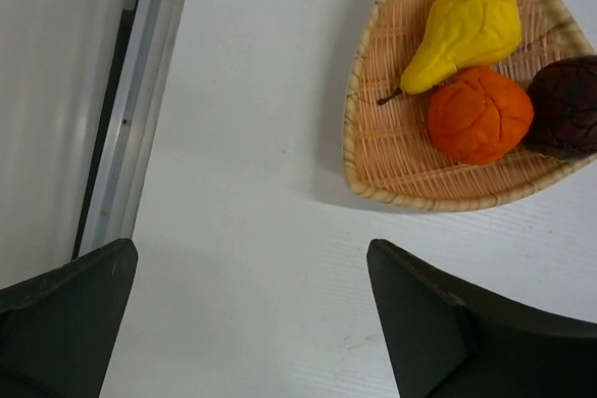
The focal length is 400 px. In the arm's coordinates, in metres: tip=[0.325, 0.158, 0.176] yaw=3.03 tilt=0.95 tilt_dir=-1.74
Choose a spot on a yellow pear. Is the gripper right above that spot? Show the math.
Yellow pear: pixel (464, 31)
Spot straight below the gripper: (243, 239)
Error right in the picture: about 0.150 m
Error up in the picture: about 0.142 m
Picture right, in the arm's axes = (cos(yaw), sin(yaw)) = (cos(3.03), sin(3.03)) = (-0.994, 0.111)
Picture up, in the arm's axes = (-sin(yaw), cos(yaw)) = (-0.111, -0.994)
Move = error right * picture right + error up * picture up = 0.150 * (-0.994, 0.111) + 0.142 * (-0.111, -0.994) = (-0.165, -0.124) m
Target = tip + move = (0.325, 0.158) + (-0.165, -0.124) = (0.160, 0.034) m
Length of the move = sqrt((-0.165)^2 + (-0.124)^2) = 0.206 m
Lined up (within 0.02 m)? 0.206 >= 0.02, so no
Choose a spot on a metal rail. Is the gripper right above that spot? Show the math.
Metal rail: pixel (133, 107)
Spot straight below the gripper: (243, 239)
Error right in the picture: about -0.090 m
Error up in the picture: about 0.108 m
Picture right, in the arm's axes = (cos(yaw), sin(yaw)) = (cos(3.03), sin(3.03)) = (-0.994, 0.111)
Picture up, in the arm's axes = (-sin(yaw), cos(yaw)) = (-0.111, -0.994)
Move = error right * picture right + error up * picture up = -0.090 * (-0.994, 0.111) + 0.108 * (-0.111, -0.994) = (0.077, -0.117) m
Target = tip + move = (0.325, 0.158) + (0.077, -0.117) = (0.402, 0.041) m
Length of the move = sqrt(0.077^2 + (-0.117)^2) = 0.140 m
Lined up (within 0.02 m)? 0.140 >= 0.02, so no
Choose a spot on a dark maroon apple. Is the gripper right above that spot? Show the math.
Dark maroon apple: pixel (568, 107)
Spot straight below the gripper: (243, 239)
Error right in the picture: about 0.214 m
Error up in the picture: about 0.086 m
Picture right, in the arm's axes = (cos(yaw), sin(yaw)) = (cos(3.03), sin(3.03)) = (-0.994, 0.111)
Picture up, in the arm's axes = (-sin(yaw), cos(yaw)) = (-0.111, -0.994)
Move = error right * picture right + error up * picture up = 0.214 * (-0.994, 0.111) + 0.086 * (-0.111, -0.994) = (-0.222, -0.062) m
Target = tip + move = (0.325, 0.158) + (-0.222, -0.062) = (0.103, 0.096) m
Length of the move = sqrt((-0.222)^2 + (-0.062)^2) = 0.230 m
Lined up (within 0.02 m)? 0.230 >= 0.02, so no
